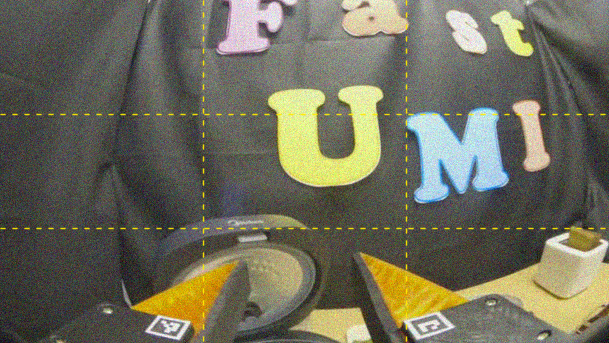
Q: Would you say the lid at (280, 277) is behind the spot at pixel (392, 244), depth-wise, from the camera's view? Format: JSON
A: {"estimate": false}
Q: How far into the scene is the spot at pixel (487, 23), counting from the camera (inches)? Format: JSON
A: {"estimate_in": 33}
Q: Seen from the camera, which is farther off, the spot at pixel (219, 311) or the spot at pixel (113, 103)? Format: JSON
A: {"estimate": "spot at pixel (113, 103)"}
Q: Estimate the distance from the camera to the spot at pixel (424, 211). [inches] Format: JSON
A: {"estimate_in": 30}
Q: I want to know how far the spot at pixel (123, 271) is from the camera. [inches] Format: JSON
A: {"estimate_in": 28}
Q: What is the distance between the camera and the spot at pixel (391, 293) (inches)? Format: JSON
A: {"estimate_in": 5}
